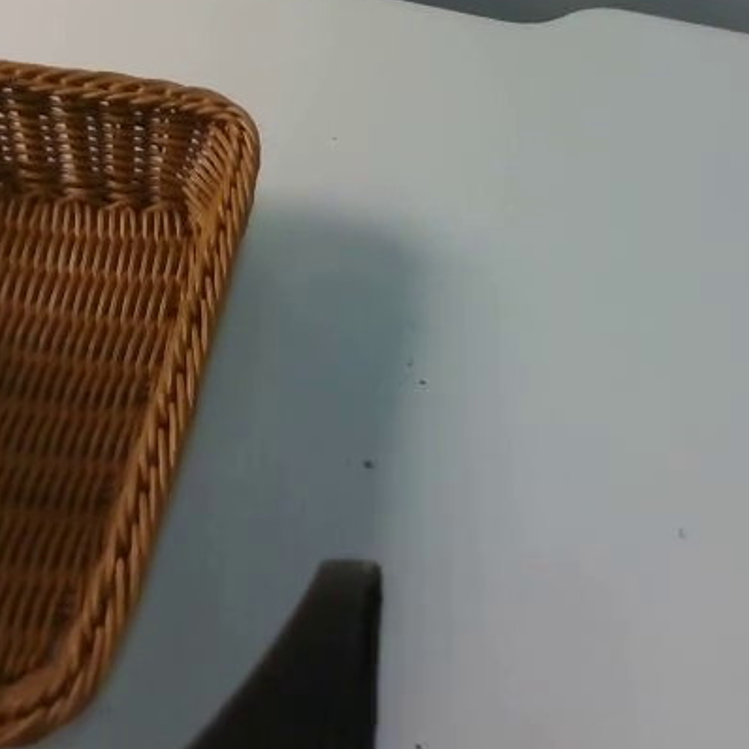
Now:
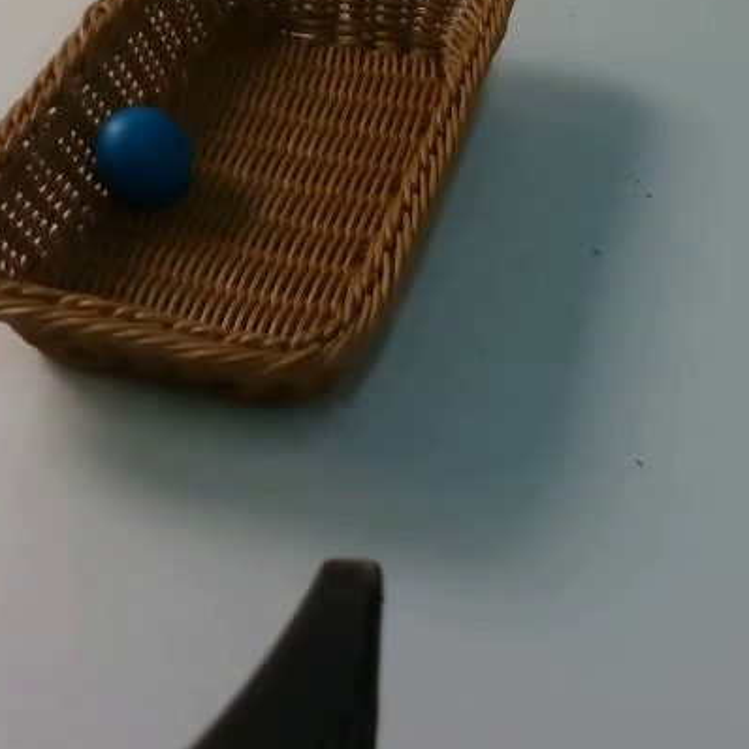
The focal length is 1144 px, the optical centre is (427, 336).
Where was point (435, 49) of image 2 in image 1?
[179, 202]
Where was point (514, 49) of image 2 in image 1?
[273, 178]
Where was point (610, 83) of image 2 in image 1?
[379, 215]
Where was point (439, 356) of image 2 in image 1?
[203, 611]
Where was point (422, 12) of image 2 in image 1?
[158, 162]
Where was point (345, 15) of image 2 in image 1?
[69, 166]
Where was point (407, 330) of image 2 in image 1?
[165, 580]
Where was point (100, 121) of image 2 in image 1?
out of view
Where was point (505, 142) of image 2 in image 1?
[267, 305]
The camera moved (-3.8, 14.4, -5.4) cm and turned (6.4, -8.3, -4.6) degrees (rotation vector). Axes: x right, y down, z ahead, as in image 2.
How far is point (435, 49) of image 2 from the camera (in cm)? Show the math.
Same point in image 1: (179, 202)
Lens distortion: small
Without the rotation = (179, 202) rotated by (-6.4, 8.3, 4.6) degrees = (356, 320)
Shift in y = 320 − 49 = 271 px
Pixels from centre = 320 − 336 = -16 px
Depth = (focal length × move down − pixels from centre × move ahead) / shift = (1144 × 14.4 − (-16) × (-5.4)) / 271 = (16473.6 − 86.4) / 271 = 16387.2 / 271 = 60.5 cm
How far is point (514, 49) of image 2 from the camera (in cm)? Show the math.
Same point in image 1: (273, 178)
Lens distortion: small
Without the rotation = (273, 178) rotated by (-6.4, 8.3, 4.6) degrees = (448, 303)
Shift in y = 303 − 49 = 254 px
Pixels from centre = 303 − 336 = -33 px
Depth = (focal length × move down − pixels from centre × move ahead) / shift = (1144 × 14.4 − (-33) × (-5.4)) / 254 = (16473.6 − 178.2) / 254 = 16295.4 / 254 = 64.2 cm
